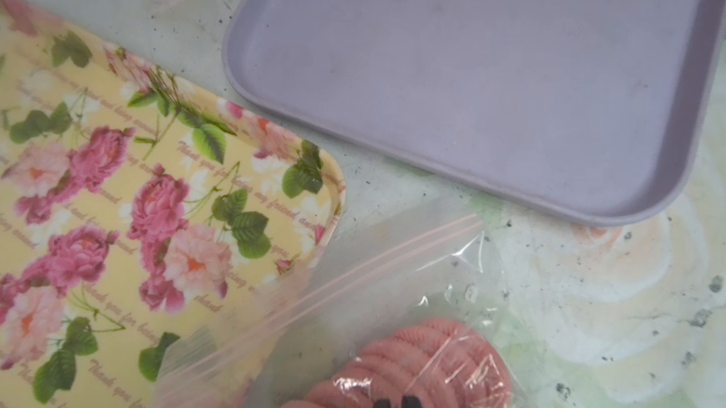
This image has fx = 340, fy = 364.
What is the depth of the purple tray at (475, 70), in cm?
15.8
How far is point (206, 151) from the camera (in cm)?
17.3
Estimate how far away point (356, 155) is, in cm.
16.6
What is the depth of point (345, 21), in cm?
18.0
